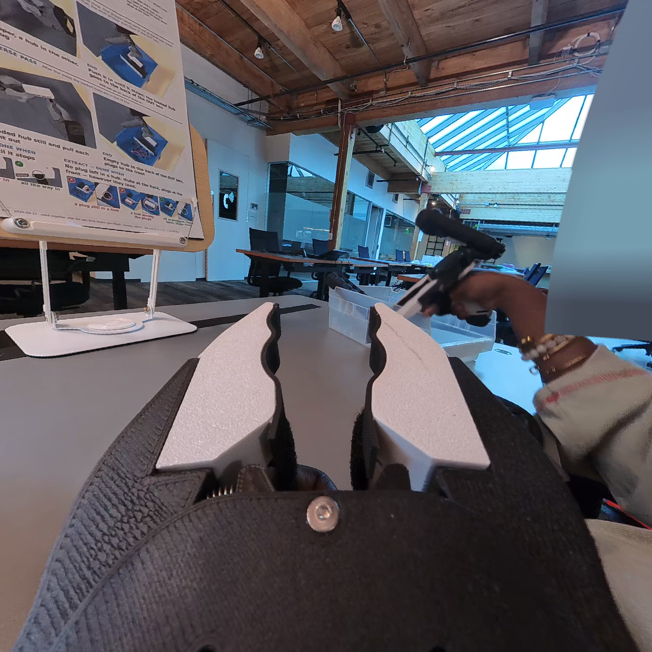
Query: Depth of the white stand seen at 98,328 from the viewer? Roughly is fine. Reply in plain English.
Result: The range from the camera to the white stand seen at 98,328 is 44 centimeters.
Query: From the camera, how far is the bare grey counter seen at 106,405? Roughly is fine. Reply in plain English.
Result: The camera is separated from the bare grey counter seen at 106,405 by 27 centimeters.
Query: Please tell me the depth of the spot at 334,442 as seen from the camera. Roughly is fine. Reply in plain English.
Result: Relative to the camera, the spot at 334,442 sits at a depth of 26 centimeters.
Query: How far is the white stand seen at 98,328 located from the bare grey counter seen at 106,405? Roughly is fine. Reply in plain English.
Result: The white stand seen at 98,328 and the bare grey counter seen at 106,405 sit about 24 centimeters from each other.
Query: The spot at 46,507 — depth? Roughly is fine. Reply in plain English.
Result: The spot at 46,507 appears at a camera distance of 17 centimeters.
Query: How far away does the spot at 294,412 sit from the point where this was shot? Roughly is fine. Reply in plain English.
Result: From the viewpoint of this photo, the spot at 294,412 is 30 centimeters away.
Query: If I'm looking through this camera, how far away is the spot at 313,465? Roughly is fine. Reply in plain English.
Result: The distance from the camera to the spot at 313,465 is 23 centimeters.
